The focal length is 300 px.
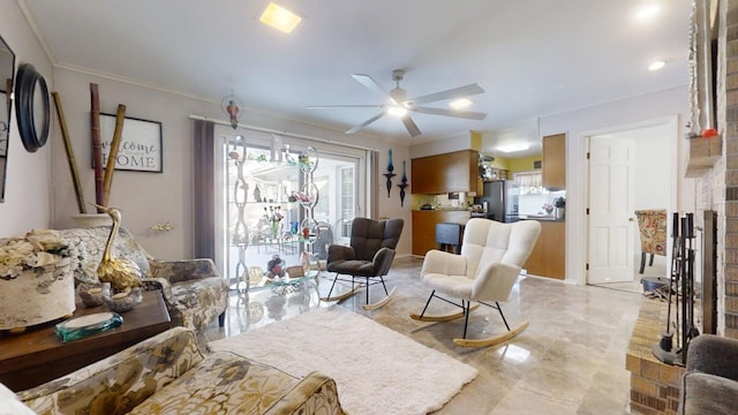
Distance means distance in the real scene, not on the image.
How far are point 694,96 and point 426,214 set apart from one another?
446 centimetres

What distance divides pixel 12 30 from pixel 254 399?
8.33 feet

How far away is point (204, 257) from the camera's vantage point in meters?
3.41

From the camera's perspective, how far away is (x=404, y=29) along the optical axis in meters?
2.17

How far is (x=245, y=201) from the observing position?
3.30 metres

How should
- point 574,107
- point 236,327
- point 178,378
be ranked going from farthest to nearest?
point 574,107 > point 236,327 > point 178,378

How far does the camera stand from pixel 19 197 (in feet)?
6.24

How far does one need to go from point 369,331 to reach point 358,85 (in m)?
2.40

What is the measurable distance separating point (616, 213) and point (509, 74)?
2693mm

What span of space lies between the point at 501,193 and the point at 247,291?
198 inches

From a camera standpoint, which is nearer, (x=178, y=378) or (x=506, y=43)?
(x=178, y=378)

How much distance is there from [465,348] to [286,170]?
116 inches

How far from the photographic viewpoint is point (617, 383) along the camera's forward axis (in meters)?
1.78

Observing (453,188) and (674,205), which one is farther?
(453,188)

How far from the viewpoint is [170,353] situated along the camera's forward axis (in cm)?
102

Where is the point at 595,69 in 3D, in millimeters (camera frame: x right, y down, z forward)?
(2131, -1296, 2824)

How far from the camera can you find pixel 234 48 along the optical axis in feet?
8.05

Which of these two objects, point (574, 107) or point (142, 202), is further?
point (574, 107)

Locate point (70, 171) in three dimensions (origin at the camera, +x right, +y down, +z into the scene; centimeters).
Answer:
(-274, -33, 276)

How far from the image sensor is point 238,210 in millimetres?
3316

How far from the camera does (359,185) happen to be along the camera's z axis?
5336 mm

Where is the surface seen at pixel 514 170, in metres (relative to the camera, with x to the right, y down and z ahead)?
(3.81, -0.98, 7.84)

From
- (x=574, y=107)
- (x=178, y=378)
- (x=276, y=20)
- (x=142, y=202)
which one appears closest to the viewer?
(x=178, y=378)
